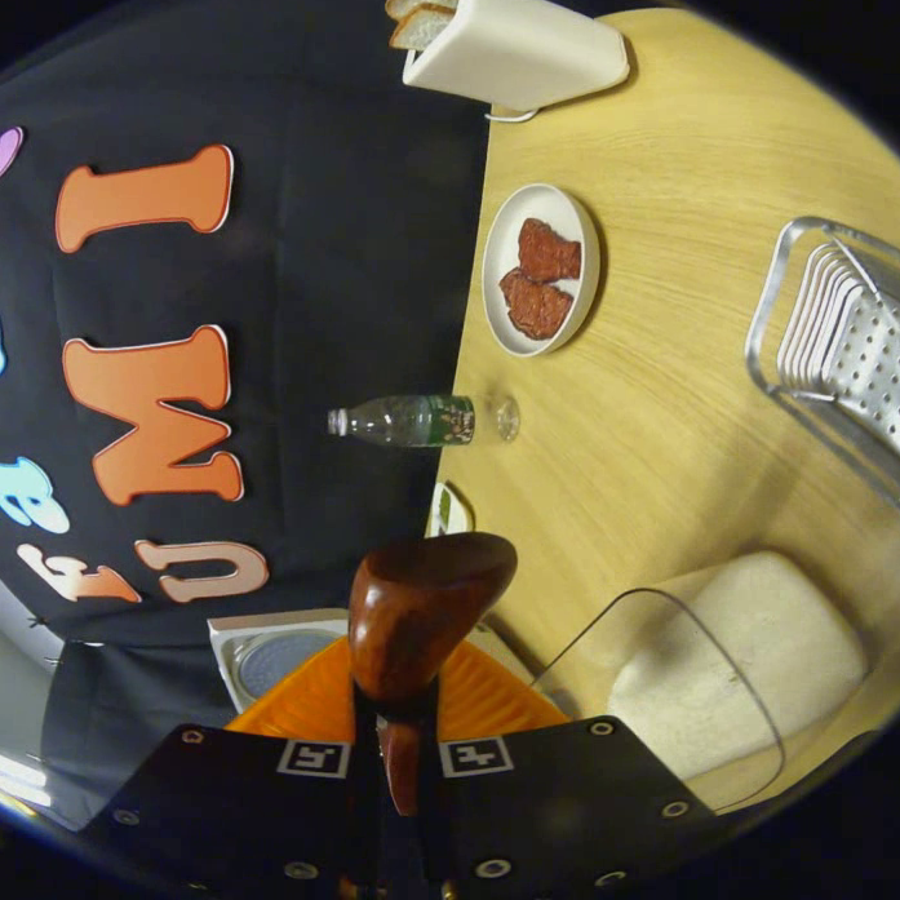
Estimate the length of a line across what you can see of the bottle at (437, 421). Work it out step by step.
Physical size ≈ 21.0 cm
Edge pixels: (328, 421), (518, 421)
Size in the image = 518 − 328 = 190 px
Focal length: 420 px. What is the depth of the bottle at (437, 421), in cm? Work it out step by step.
Depth = focal length × physical size / size in the image = 420 × 21.0 / 190 = 46.4 cm
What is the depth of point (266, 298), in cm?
54.6
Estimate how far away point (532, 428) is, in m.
0.454
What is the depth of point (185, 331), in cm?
54.5
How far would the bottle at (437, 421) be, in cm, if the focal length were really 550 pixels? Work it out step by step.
Depth = focal length × physical size / size in the image = 550 × 21.0 / 190 = 60.8 cm
